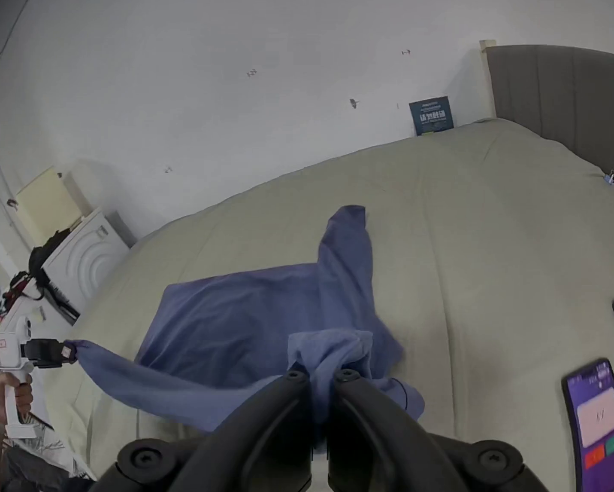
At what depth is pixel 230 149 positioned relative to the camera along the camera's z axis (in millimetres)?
1063

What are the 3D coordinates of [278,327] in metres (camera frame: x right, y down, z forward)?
(-0.046, 0.126, 0.362)

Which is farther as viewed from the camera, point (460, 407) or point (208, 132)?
point (208, 132)

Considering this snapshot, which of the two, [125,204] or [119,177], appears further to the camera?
[125,204]

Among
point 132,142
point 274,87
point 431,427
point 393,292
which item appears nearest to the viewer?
point 431,427

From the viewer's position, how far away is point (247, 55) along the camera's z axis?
2.598 ft

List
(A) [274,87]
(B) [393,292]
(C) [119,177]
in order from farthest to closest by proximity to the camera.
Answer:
(C) [119,177] → (A) [274,87] → (B) [393,292]

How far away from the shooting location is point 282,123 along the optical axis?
96.7 cm

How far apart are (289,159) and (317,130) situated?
0.600ft

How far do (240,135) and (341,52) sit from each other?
0.563 metres

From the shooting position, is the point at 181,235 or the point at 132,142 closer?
the point at 181,235

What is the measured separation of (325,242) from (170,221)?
1317mm

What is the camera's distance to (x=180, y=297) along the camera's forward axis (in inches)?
21.33

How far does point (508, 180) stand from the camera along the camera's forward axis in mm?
389

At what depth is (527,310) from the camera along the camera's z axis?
210 millimetres

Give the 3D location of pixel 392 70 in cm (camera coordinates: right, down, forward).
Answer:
(32.7, -70.2, 76.7)

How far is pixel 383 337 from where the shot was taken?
27.0cm

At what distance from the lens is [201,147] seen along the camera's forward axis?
106.4 cm

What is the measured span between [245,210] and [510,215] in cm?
77.0

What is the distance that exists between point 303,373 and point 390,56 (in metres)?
1.073

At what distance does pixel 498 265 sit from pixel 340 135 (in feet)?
2.834

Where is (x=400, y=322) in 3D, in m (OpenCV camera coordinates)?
(0.120, 0.099, 0.290)

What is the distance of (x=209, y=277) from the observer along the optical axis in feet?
1.838
